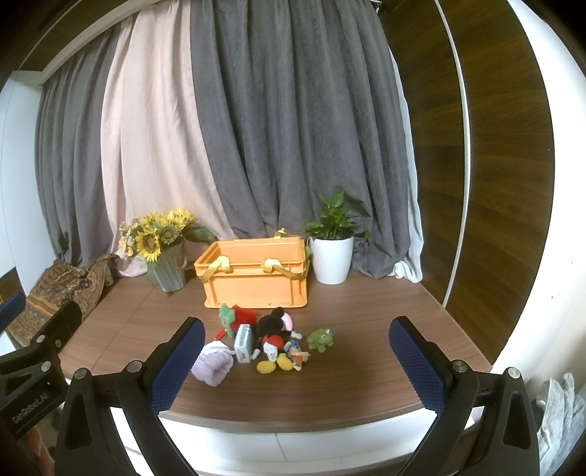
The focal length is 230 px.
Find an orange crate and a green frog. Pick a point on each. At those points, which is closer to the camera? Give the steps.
Orange crate: at (255, 276), depth ≈ 55.9 cm
Green frog: at (321, 339), depth ≈ 43.1 cm
Compare the depths: 43.1 < 55.9
Answer: green frog
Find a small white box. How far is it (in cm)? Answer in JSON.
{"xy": [244, 342], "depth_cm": 41.3}
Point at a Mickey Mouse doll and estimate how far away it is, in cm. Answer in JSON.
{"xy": [275, 335], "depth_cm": 42.6}
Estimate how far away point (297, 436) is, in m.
0.300
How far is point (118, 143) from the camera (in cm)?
59.5
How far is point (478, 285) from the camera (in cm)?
38.9
